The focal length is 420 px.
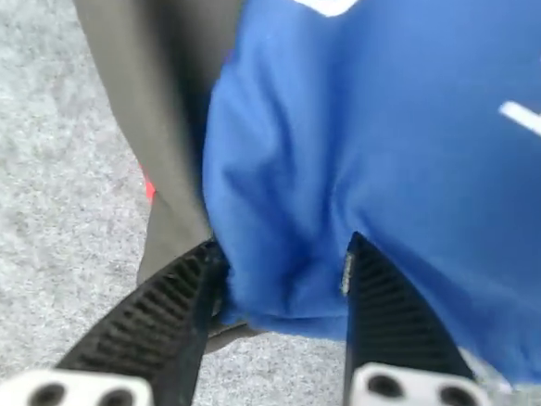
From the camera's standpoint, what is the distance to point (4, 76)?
0.499 ft

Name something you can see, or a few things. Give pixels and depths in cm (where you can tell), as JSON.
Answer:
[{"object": "dark grey shirt", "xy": [155, 86], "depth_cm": 13.0}, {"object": "red shirt", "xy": [148, 187]}]

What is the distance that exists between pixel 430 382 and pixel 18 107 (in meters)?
0.163

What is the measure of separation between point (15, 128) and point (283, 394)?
178 millimetres

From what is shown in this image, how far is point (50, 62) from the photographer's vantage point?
15.0cm

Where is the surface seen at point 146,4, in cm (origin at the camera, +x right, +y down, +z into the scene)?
(-3.6, -5.7, 11.9)

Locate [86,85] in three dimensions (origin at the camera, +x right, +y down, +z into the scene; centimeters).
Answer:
(-6.8, -4.3, 15.3)

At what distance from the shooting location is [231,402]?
0.228 m

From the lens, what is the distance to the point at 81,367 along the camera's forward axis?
8.0 cm

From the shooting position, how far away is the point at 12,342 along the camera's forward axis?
0.694ft

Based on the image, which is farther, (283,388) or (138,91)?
(283,388)

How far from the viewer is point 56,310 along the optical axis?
0.660 ft

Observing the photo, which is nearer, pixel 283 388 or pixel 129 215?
pixel 129 215

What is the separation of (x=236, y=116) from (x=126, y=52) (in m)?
0.038

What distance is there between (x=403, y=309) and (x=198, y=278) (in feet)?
0.169

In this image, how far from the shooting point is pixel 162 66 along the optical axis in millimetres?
128

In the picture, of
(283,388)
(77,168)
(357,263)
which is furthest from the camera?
(283,388)

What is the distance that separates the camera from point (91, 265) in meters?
0.189
